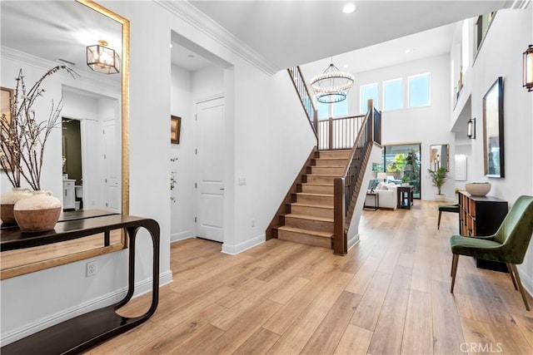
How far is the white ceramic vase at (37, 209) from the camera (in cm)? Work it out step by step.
Endpoints: (13, 210), (61, 210)
Physical size ≈ 27.7 cm
Apparent size = 61 - 13 = 48 px
Focal length ≈ 250 px
Distance from the camera = focal length · physical size / apparent size = 250 · 27.7 / 48 = 144.3 cm
